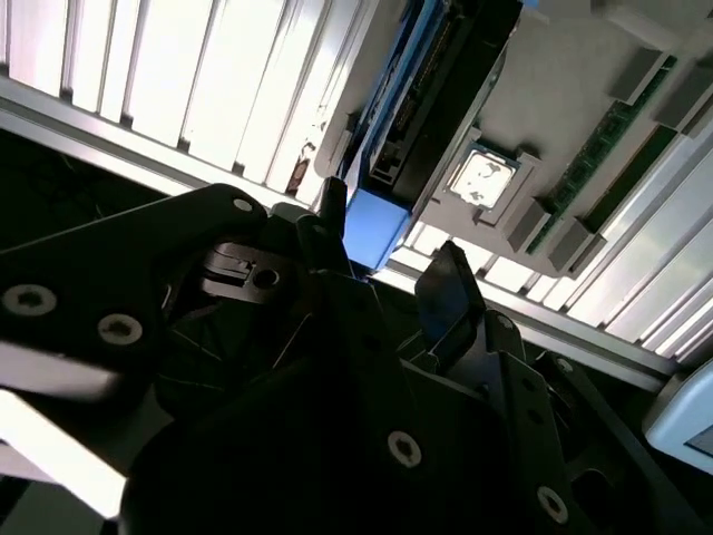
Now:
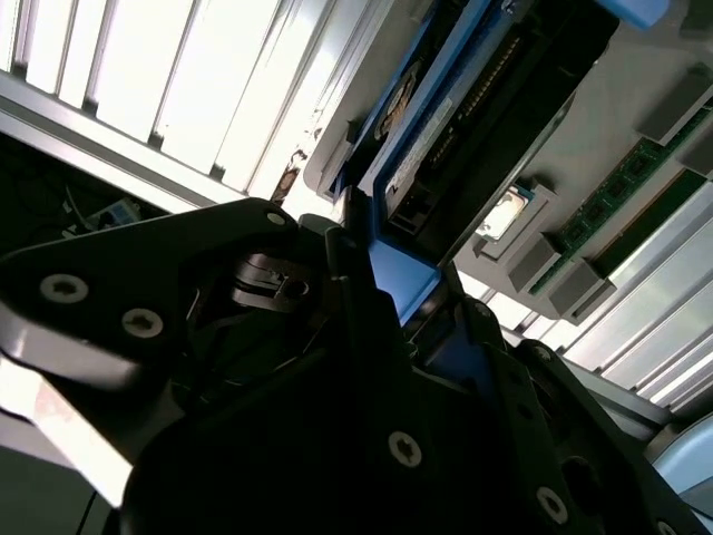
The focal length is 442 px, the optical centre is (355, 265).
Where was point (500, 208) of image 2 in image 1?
[491, 179]
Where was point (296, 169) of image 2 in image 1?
[307, 160]
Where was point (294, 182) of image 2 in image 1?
[306, 171]
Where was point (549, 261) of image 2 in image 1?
[541, 221]
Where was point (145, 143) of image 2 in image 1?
[174, 148]
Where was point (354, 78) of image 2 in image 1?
[350, 75]
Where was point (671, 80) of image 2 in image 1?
[634, 47]
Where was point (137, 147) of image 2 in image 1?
[168, 152]
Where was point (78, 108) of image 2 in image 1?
[117, 123]
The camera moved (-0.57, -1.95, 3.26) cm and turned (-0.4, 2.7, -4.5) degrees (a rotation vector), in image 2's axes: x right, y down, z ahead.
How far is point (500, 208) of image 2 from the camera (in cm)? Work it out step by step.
Match in image 1: (491, 179)
Lens distortion: small
With the camera's turn undone = (491, 179) rotated by (0.4, -2.7, 4.5) degrees = (475, 187)
Parallax in x = 475 - 500 = -25 px
Pixels from centre = 475 - 355 = 120 px
Depth = (focal length * move right - pixels from centre * move ahead) / parallax = (442 * (-0.57) - 120 * 3.26) / (-25) = (-251.94 - 391.2) / (-25) = -643.14 / (-25) = 25.7 cm
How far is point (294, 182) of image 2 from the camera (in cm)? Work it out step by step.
Match in image 1: (306, 171)
Lens distortion: small
With the camera's turn undone = (306, 171) rotated by (0.4, -2.7, 4.5) degrees = (292, 163)
Parallax in y = 163 - 182 = -19 px
Pixels from centre = 163 - 265 = -102 px
Depth = (focal length * move down - pixels from centre * move ahead) / parallax = (442 * (-1.95) - (-102) * 3.26) / (-19) = (-861.9 - (-332.52)) / (-19) = -529.38 / (-19) = 27.9 cm
